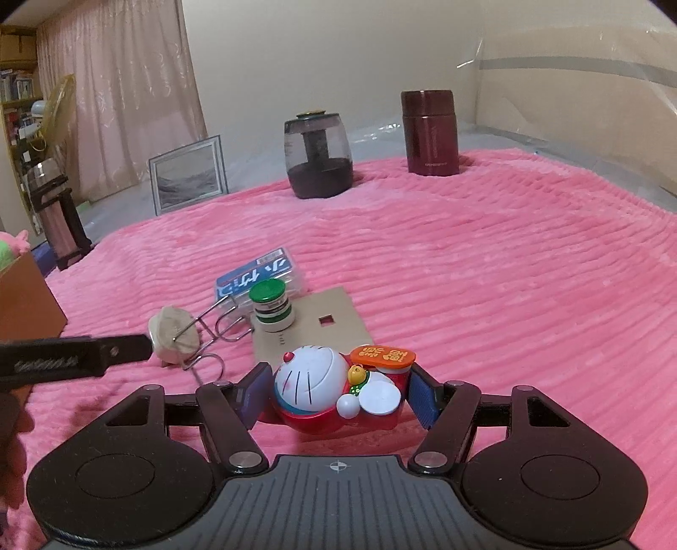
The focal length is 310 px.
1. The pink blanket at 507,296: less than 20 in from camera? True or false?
True
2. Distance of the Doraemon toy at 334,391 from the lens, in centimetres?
11.5 cm
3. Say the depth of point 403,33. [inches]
40.3 in
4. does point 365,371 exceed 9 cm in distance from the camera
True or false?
True
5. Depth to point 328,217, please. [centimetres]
44.3 cm
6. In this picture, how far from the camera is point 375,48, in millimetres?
1054 mm
